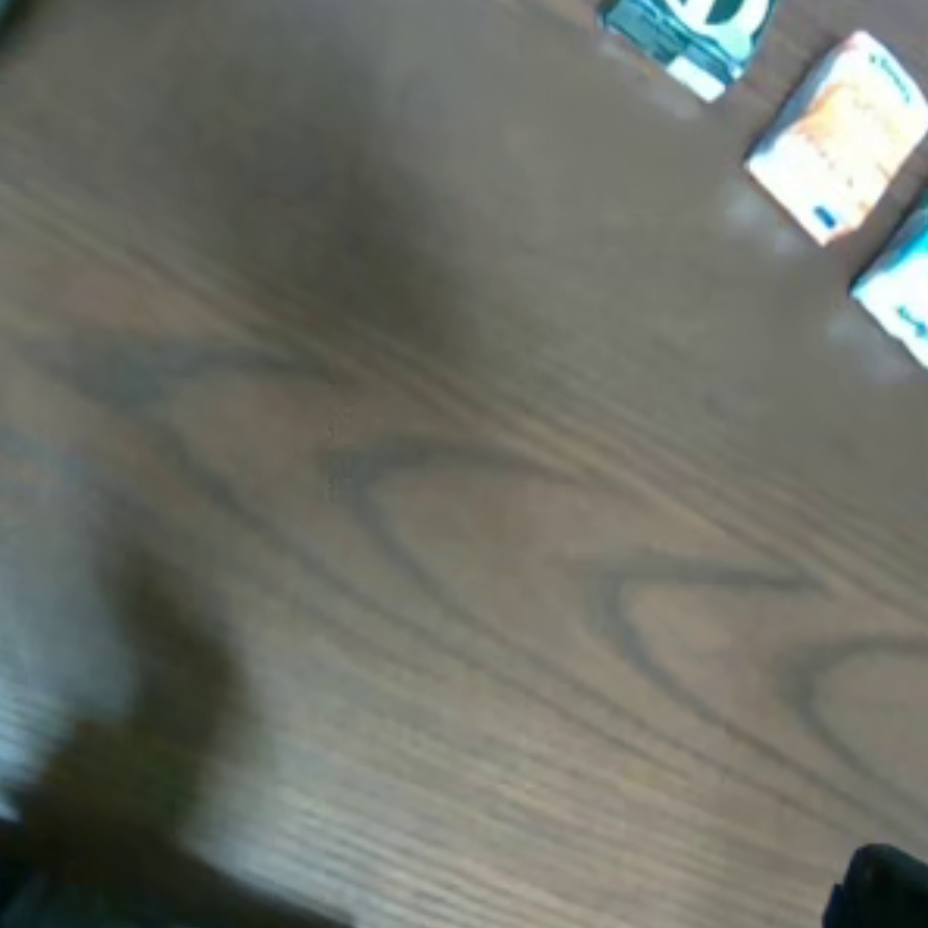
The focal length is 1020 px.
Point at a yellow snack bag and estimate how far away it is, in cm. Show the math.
Position in the image: (829, 157)
Opposite edges: (785, 209), (901, 74)
Span in the image = √((901 - 785)² + (209 - 74)²) = 178 px
Actual span ≈ 7.5 cm
Distance = focal length × actual span / span in the image = 1020 × 7.5 / 178 = 43.0 cm
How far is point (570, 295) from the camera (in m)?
0.412
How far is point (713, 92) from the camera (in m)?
0.432
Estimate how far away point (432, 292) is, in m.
0.397
